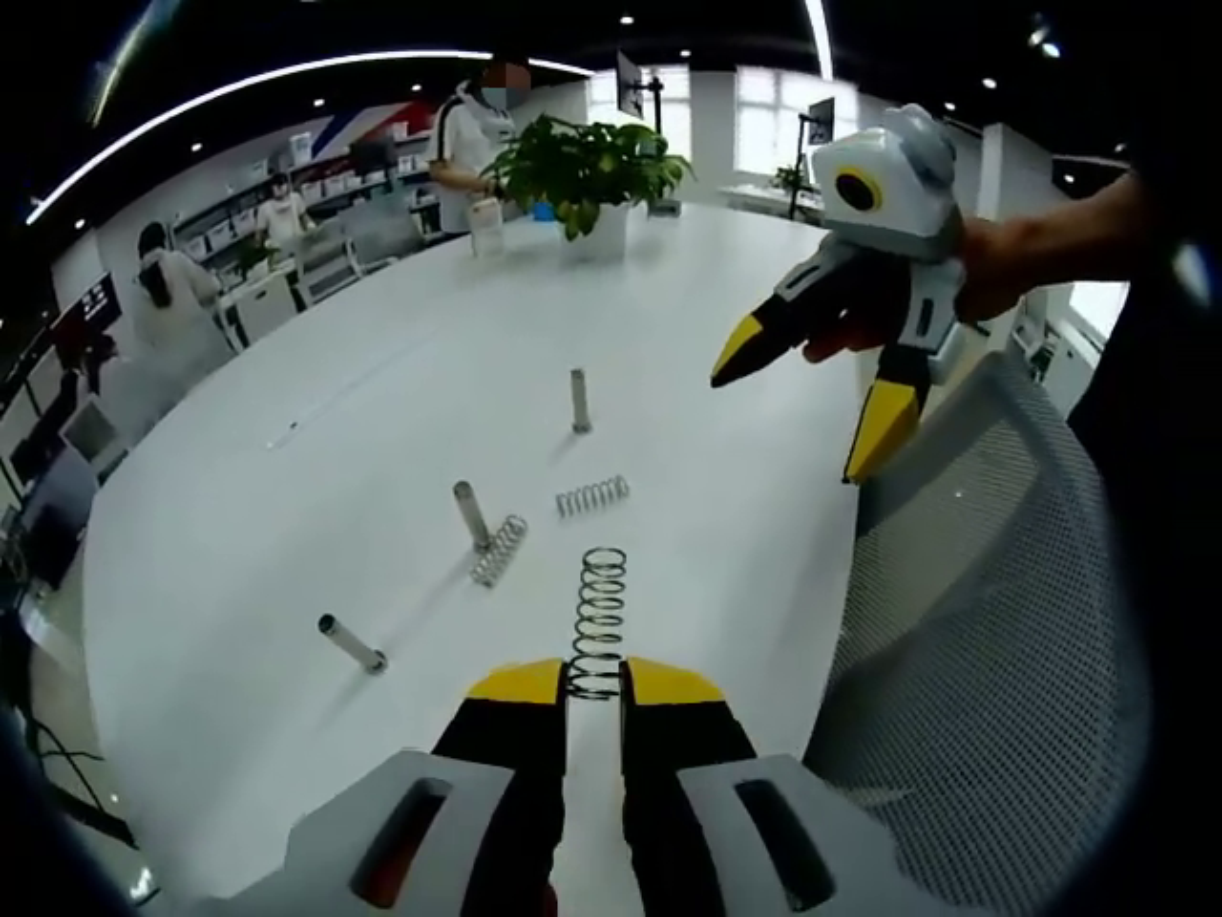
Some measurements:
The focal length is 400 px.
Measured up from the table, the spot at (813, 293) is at 15.4 centimeters.
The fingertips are 9.9 centimeters off the table.
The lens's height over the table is 22.2 centimeters.
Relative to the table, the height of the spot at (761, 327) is 12.9 centimeters.
